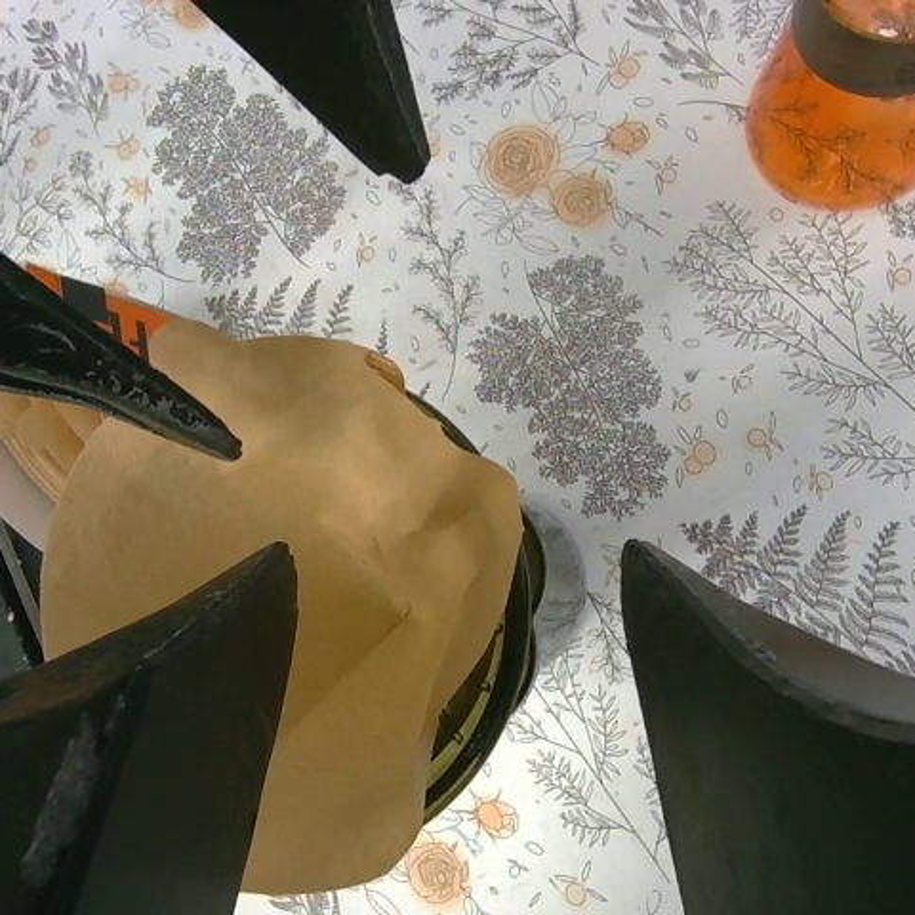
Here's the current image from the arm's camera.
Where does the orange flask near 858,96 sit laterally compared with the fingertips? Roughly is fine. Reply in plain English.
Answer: The lateral move that lines the hand up with the orange flask near 858,96 is 15 centimeters right.
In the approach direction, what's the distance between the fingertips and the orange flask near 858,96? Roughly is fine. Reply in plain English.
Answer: Counting only the direction the gripper points, the orange flask near 858,96 is ahead of the jaw tips by 20 centimeters.
